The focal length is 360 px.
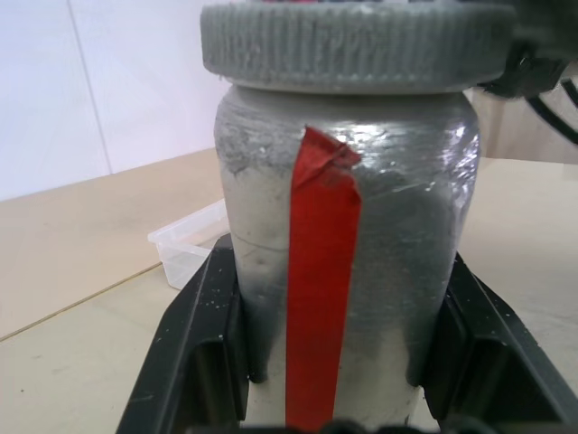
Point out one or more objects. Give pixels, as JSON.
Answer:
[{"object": "silver-grey cylindrical jar", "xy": [348, 244]}]

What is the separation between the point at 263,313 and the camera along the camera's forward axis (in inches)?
2.51

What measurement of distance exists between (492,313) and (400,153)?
0.034m

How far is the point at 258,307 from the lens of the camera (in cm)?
6.4

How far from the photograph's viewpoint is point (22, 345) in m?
0.219

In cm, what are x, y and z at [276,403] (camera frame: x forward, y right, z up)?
(7.1, -0.2, -3.7)

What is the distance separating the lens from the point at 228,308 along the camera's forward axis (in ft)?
0.206

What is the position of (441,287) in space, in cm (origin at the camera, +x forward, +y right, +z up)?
(6.2, 2.7, -1.2)

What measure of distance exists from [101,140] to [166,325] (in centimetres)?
63.7

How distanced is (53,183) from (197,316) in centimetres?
61.5

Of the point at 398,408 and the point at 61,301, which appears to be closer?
the point at 398,408

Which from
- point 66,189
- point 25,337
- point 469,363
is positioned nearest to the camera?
point 469,363

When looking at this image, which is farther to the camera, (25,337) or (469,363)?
(25,337)

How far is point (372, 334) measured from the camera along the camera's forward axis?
0.061 m

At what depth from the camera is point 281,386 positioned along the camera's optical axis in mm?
69

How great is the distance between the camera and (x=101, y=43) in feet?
1.907

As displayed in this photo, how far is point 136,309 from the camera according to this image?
25.1 cm

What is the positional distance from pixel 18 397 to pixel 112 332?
0.189 ft
